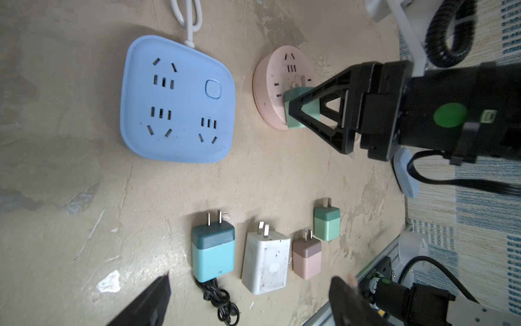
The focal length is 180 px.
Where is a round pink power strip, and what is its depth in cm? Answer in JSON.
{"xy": [285, 71], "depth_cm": 24.7}
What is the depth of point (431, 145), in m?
0.129
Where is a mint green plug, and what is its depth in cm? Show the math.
Pixel: (326, 219)
Edges: (314, 219), (340, 219)
Size in the image = 340 − 314 = 26 px
Actual size ≈ 4.7 cm
Distance = focal length × actual size / size in the image = 180 × 4.7 / 26 = 32.5 cm
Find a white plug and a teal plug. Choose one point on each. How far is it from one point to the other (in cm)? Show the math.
White plug: at (266, 254), depth ≈ 21.6 cm
Teal plug: at (212, 237), depth ≈ 18.3 cm
Offset across the image ≈ 6.6 cm
Depth offset = 21.6 − 18.3 = 3.3 cm
Total distance = √(offset across the image² + depth offset²) = √(6.6² + 3.3²) = 7.4 cm
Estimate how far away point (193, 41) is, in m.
0.180
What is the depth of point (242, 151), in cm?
22.2
